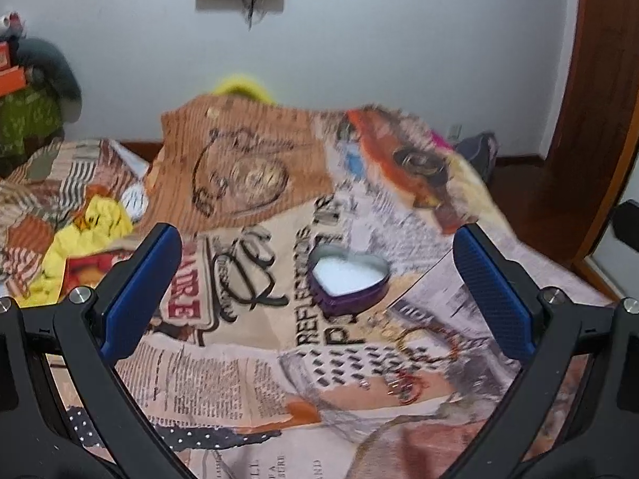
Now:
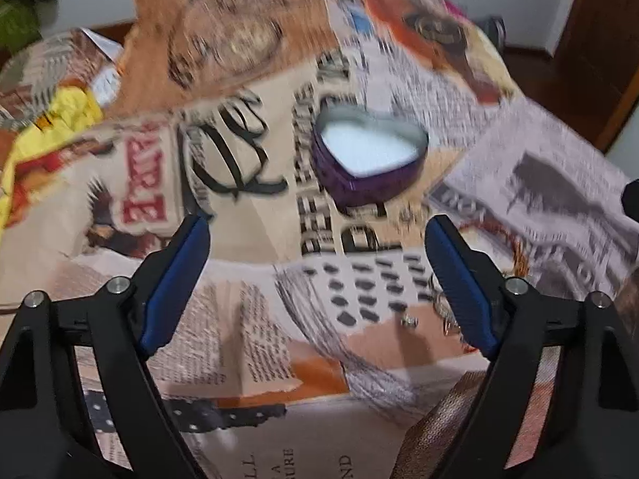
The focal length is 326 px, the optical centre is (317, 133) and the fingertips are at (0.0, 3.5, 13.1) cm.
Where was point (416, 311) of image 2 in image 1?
[370, 379]
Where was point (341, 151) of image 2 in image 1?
[327, 279]
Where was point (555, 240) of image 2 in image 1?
[488, 335]
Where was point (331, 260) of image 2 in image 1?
[316, 348]
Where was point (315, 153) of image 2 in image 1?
[309, 278]
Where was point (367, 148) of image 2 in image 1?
[346, 277]
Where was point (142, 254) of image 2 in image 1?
[186, 338]
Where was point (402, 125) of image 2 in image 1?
[374, 259]
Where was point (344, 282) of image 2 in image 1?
[324, 361]
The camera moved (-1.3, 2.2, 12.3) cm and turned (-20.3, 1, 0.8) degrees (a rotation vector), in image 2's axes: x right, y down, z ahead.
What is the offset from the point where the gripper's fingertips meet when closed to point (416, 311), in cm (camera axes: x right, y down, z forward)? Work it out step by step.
Same point in image 1: (370, 379)
Lens distortion: too large to triangulate
Estimated depth ≈ 16.4 cm
Right of the camera ≈ 5.8 cm
Down from the camera ≈ 10.4 cm
Offset = (right, down, depth) - fingertips = (5.8, 10.4, 16.4) - (0.0, 3.5, 13.1) = (5.8, 6.9, 3.3) cm
Between the fingers? no
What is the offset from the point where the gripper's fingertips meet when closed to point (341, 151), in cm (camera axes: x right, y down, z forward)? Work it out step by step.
Same point in image 1: (327, 279)
Lens distortion: small
Without the rotation = (327, 279) rotated by (20.3, -1, -0.8) degrees = (322, 155)
Shift in x = 322 - 341 = -19 px
Pixels from centre = 322 - 317 = 5 px
Depth = (focal length · move right - pixels from centre · move ahead) / shift = (326 · (-1.3) - 5 · 12.3) / (-19) = (-423.8 - 61.5) / (-19) = -485.3 / (-19) = 25.5 cm
Right of the camera = (x - centre x) · depth / focal length = (341 - 317) · 25.5 / 326 = 1.9 cm
Down from the camera = (y - centre y) · depth / focal length = (151 - 133) · 25.5 / 326 = 1.4 cm
Offset = (right, down, depth) - fingertips = (1.9, 1.4, 25.5) - (0.0, 3.5, 13.1) = (1.9, -2.1, 12.4) cm
Between the fingers? no
